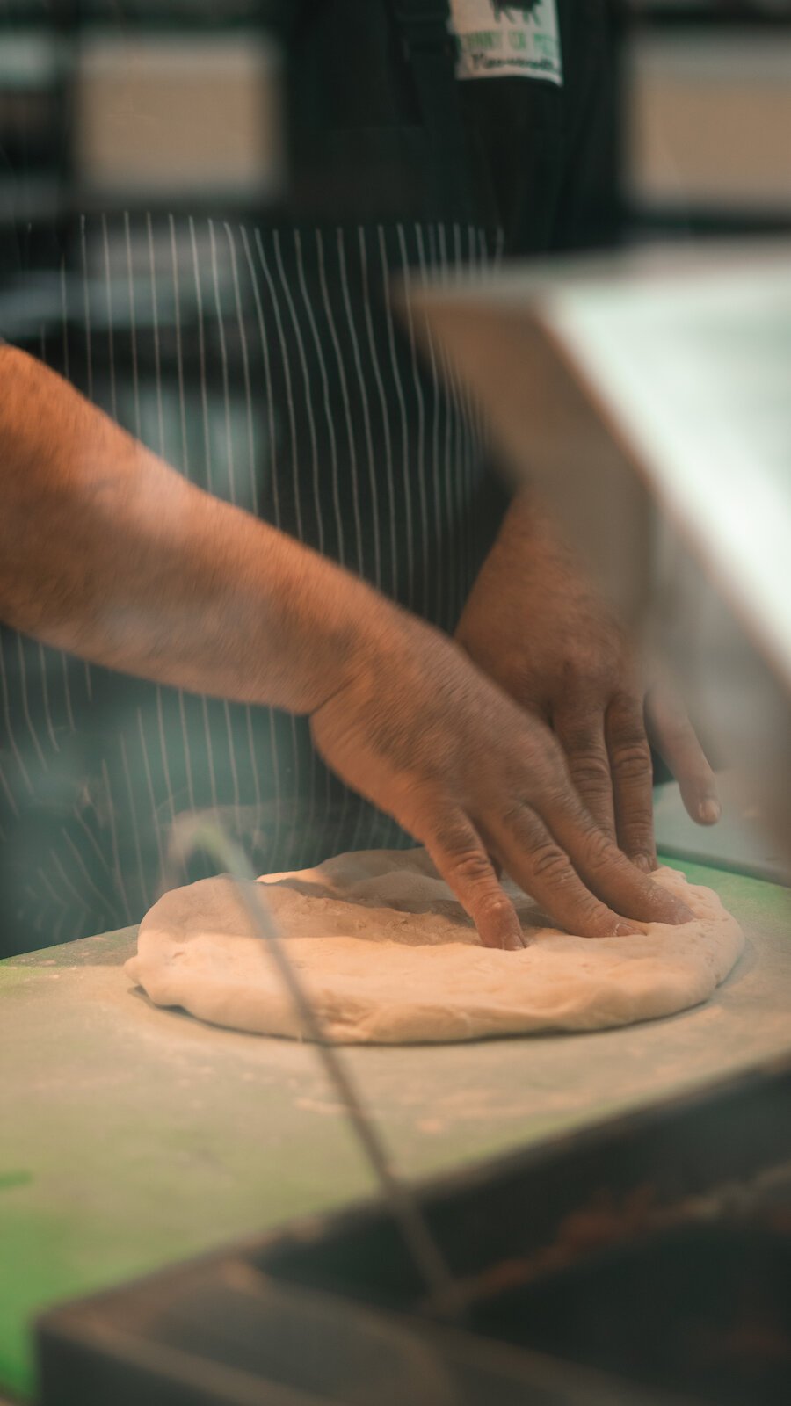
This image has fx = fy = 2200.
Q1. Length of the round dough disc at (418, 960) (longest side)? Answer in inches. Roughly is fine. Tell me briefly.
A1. The object referred to as the round dough disc at (418, 960) is roughly 12 inches long.

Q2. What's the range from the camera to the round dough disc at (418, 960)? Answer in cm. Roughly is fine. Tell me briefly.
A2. The round dough disc at (418, 960) appears at a camera distance of 113 centimeters.

